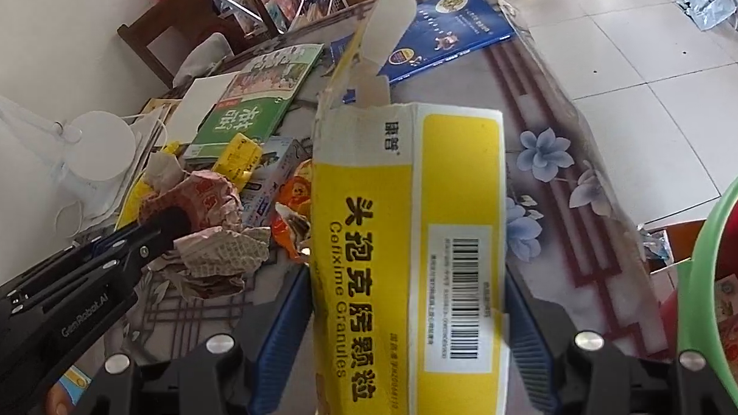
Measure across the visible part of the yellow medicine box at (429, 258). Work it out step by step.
Actual size: about 5.7 cm
Endpoints: (310, 261), (504, 257)
Apparent size = sqrt((504 - 310)^2 + (261 - 257)^2) = 194 px
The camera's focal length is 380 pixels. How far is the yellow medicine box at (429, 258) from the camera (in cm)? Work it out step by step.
Distance from the camera = focal length * actual size / apparent size = 380 * 5.7 / 194 = 11.2 cm
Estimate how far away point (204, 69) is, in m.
0.844
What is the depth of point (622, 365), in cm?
6.3
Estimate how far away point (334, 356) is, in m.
0.100
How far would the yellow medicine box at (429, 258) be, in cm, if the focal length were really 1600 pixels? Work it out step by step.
Distance from the camera = focal length * actual size / apparent size = 1600 * 5.7 / 194 = 47.0 cm
